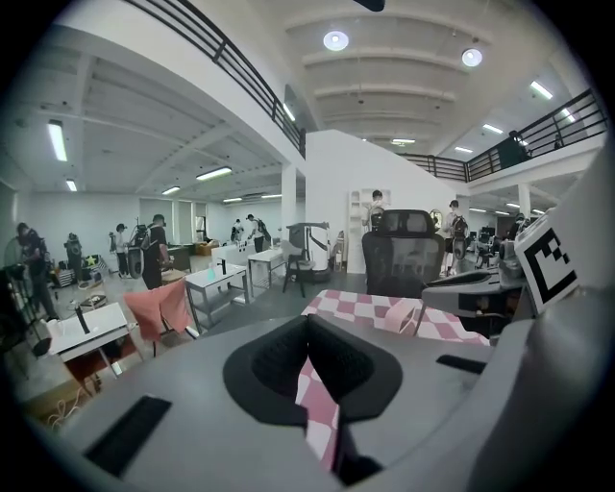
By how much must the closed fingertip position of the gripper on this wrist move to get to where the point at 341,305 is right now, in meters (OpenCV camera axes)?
(0.129, 0.186, 0.419)

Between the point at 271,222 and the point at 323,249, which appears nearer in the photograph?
the point at 323,249

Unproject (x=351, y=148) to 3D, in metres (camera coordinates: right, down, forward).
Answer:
(1.202, -2.536, 3.401)

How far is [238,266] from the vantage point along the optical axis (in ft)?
6.367

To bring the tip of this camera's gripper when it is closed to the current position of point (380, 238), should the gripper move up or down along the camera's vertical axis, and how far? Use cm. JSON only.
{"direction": "up", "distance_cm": 8.2}

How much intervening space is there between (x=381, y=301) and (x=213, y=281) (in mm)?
1597

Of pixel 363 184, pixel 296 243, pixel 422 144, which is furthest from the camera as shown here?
pixel 422 144

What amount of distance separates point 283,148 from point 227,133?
1.114 m

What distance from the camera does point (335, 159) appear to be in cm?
355.0

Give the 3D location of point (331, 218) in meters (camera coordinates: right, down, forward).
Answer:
(0.646, -0.642, 3.718)

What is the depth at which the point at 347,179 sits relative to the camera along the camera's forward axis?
349.4 cm

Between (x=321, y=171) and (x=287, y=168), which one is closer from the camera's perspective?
(x=287, y=168)

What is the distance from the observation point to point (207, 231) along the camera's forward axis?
5869 mm

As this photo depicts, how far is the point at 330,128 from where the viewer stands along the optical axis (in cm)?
658.6

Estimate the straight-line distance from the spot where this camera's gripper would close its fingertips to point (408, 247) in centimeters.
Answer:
93.3

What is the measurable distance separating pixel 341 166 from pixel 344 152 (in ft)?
1.432

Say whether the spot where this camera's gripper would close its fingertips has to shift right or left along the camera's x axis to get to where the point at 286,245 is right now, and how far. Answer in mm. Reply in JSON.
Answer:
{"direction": "left", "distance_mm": 320}

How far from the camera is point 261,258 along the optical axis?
7.933 feet

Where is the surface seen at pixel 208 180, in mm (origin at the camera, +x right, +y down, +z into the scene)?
(-3286, -2119, 4127)

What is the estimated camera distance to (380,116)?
515.4cm

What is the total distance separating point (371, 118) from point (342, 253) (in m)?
7.076

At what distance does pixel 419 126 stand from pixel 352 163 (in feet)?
20.706

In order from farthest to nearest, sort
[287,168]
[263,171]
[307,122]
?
[307,122] → [263,171] → [287,168]

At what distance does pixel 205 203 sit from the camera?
5480 millimetres

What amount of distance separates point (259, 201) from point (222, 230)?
2.219 metres

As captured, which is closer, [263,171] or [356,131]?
[263,171]

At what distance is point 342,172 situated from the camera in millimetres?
3520
